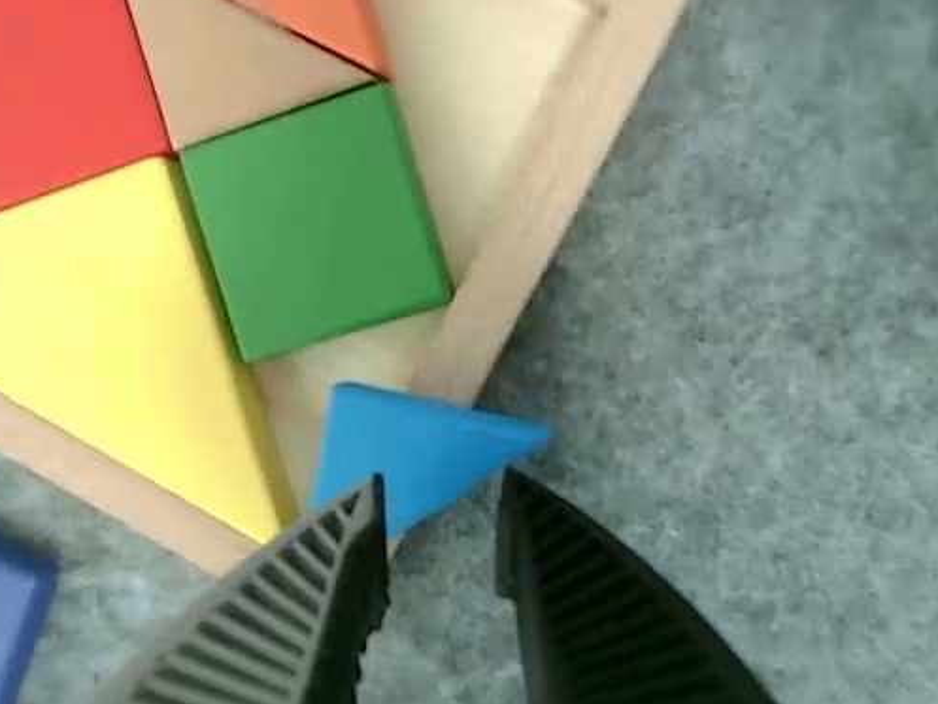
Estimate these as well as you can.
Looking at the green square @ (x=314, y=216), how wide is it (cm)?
3.5 cm

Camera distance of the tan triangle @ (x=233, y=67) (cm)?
13.3 cm

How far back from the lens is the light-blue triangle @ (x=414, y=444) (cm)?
12.8 cm

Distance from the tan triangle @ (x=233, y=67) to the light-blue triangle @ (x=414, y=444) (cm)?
6.5 cm

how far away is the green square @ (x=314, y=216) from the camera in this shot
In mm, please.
133 mm

